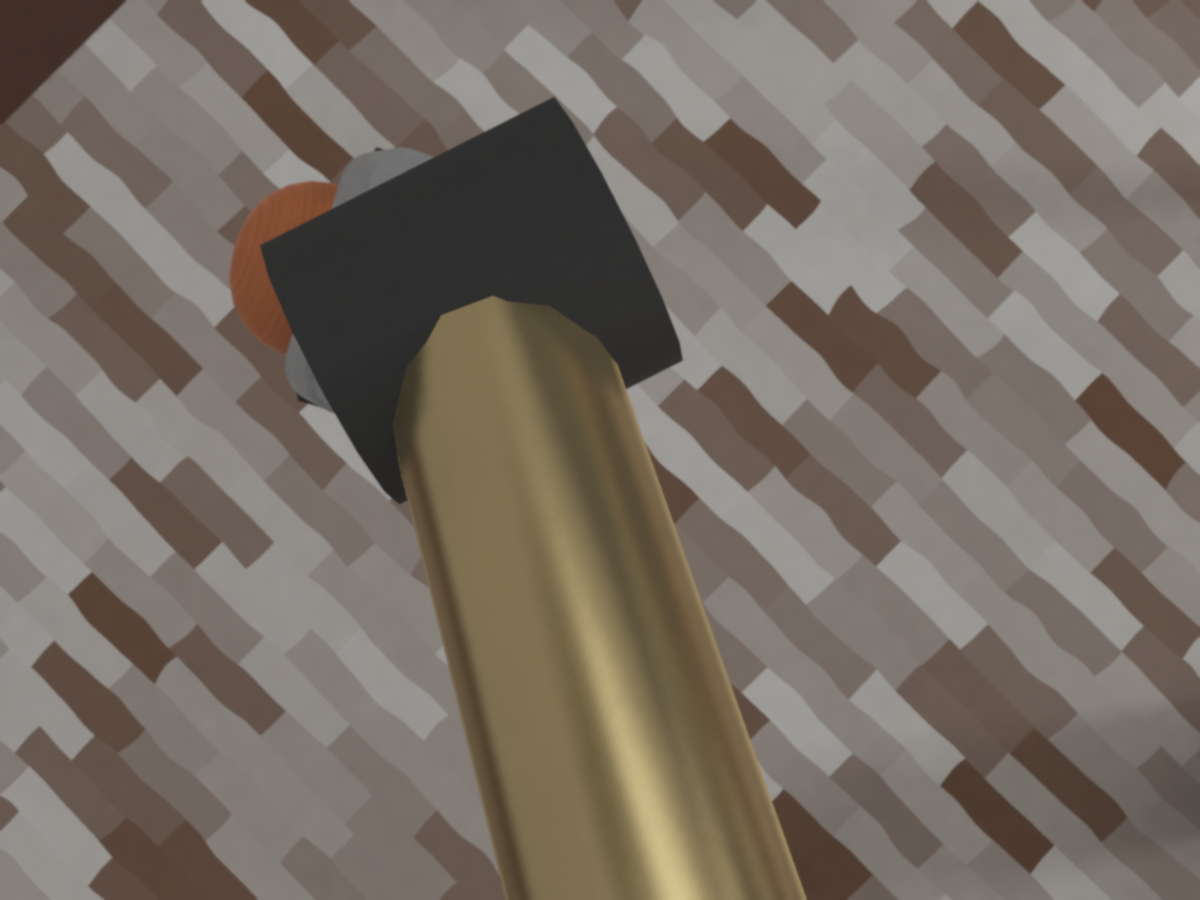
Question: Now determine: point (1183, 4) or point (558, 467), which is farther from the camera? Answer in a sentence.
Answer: Of the pair point (1183, 4) and point (558, 467), the one farther out is point (1183, 4).

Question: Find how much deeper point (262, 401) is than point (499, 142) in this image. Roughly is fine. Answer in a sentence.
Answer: The additional distance from the camera to point (262, 401), beyond point (499, 142), is 43 cm.

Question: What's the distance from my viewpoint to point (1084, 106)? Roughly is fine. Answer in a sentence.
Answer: The distance from the camera to point (1084, 106) comes out to 86 cm.

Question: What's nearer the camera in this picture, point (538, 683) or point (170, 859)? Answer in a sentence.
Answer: The nearer to the camera, of point (538, 683) and point (170, 859), is point (538, 683).

